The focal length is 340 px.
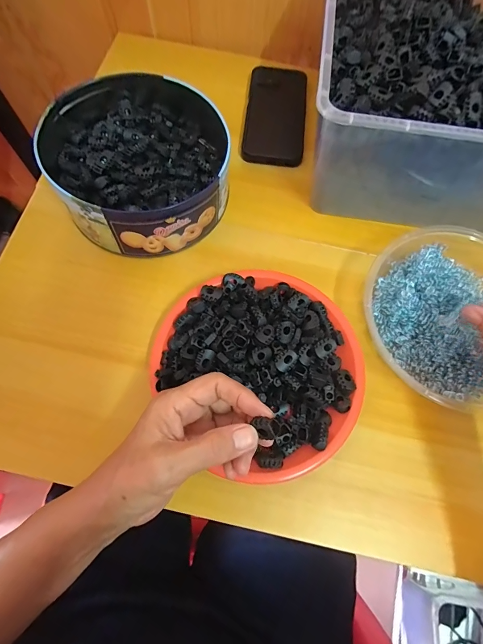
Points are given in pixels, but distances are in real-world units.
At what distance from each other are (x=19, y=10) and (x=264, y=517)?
2.519ft

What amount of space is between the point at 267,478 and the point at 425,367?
18.7cm

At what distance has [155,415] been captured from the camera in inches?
9.21

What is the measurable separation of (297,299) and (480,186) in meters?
0.214

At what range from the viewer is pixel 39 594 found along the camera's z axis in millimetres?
244

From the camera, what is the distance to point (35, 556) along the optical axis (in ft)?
0.751

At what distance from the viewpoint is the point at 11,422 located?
32.0cm

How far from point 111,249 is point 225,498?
27.6cm

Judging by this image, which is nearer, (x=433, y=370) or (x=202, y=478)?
(x=202, y=478)

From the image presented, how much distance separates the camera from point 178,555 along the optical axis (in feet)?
1.470

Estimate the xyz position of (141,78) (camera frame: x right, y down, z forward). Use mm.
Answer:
(-120, -292, 404)

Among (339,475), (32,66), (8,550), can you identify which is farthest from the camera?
(32,66)

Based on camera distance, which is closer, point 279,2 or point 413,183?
point 413,183

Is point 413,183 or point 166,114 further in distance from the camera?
point 166,114

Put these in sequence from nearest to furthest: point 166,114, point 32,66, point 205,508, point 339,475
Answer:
point 205,508, point 339,475, point 166,114, point 32,66

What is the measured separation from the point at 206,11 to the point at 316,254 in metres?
0.378

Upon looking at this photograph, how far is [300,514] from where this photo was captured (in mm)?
309

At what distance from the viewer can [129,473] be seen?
0.716ft

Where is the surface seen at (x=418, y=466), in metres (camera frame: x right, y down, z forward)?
(0.168, 0.138, 0.320)

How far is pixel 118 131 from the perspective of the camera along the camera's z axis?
37.3 centimetres

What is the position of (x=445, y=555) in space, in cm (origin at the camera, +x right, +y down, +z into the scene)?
(18.0, 20.5, 29.6)

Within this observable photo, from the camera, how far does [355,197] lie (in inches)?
14.77
